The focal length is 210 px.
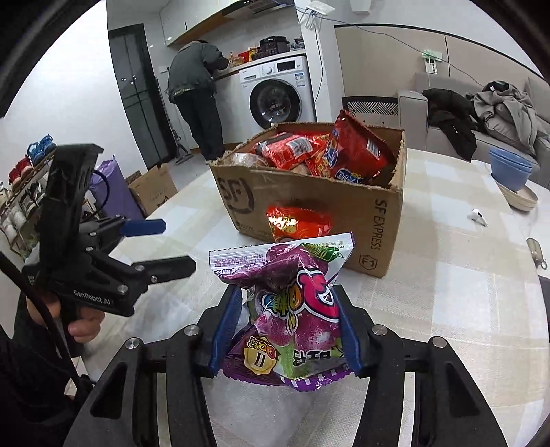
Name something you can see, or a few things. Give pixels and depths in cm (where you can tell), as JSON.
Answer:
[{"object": "person", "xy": [199, 100], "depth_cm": 144.4}, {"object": "plate", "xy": [520, 200]}, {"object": "purple candy bag", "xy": [292, 309], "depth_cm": 9.8}, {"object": "white earbud", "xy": [480, 217]}]

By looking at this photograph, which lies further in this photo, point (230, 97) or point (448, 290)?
point (230, 97)

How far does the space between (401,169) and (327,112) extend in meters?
1.684

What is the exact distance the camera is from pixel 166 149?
7.419ft

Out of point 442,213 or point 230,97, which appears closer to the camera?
point 442,213

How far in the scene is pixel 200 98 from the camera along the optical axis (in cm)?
143.5

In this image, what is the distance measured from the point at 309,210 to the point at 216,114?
1.964 meters

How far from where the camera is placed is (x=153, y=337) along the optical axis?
7.05 inches

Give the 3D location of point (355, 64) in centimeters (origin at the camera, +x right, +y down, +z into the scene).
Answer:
(67.5, -166.3, 142.0)

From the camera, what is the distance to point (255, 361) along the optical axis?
0.093 meters

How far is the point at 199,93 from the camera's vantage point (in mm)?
1393

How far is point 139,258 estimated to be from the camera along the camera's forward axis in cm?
28.4

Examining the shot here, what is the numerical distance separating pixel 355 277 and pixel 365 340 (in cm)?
13.3

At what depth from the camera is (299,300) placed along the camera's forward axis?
0.315ft

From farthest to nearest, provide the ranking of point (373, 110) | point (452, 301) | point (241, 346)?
point (373, 110), point (452, 301), point (241, 346)

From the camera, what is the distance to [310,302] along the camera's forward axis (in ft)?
0.308

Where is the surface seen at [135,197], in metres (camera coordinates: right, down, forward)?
(-1.088, -0.300, 1.238)

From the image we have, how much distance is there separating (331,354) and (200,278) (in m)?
0.189
